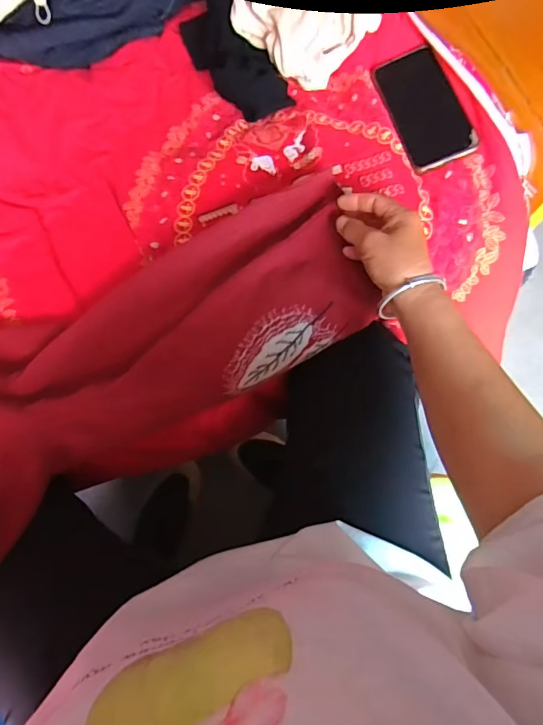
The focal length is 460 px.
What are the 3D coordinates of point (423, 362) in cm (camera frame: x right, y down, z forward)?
(12.7, 0.0, 38.2)

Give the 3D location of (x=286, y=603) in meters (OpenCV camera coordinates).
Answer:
(0.009, 0.140, 0.267)

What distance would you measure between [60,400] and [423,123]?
496mm

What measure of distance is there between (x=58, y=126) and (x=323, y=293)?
0.428 meters

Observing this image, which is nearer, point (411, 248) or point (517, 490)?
point (517, 490)

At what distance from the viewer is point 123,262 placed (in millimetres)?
501

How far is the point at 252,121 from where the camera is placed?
57.3 cm

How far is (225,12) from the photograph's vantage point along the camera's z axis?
586mm

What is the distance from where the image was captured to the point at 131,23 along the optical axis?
0.632m

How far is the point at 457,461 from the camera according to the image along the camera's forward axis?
13.97 inches

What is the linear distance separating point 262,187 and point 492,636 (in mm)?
466

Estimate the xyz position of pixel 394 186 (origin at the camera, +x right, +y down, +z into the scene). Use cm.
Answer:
(13.5, -19.3, 50.3)

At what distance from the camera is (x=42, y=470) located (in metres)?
0.430

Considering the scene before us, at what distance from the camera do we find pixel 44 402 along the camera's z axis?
415 mm

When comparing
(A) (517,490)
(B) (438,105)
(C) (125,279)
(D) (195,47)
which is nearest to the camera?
(A) (517,490)

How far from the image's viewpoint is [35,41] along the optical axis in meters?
0.614

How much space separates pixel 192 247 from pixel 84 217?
0.519ft

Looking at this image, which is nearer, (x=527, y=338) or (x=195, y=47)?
(x=195, y=47)

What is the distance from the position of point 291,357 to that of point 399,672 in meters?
0.297

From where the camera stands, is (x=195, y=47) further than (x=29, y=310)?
Yes

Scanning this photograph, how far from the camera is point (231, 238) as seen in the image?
1.550 ft

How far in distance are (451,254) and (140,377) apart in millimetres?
353

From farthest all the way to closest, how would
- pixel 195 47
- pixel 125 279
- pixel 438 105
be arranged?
1. pixel 195 47
2. pixel 438 105
3. pixel 125 279
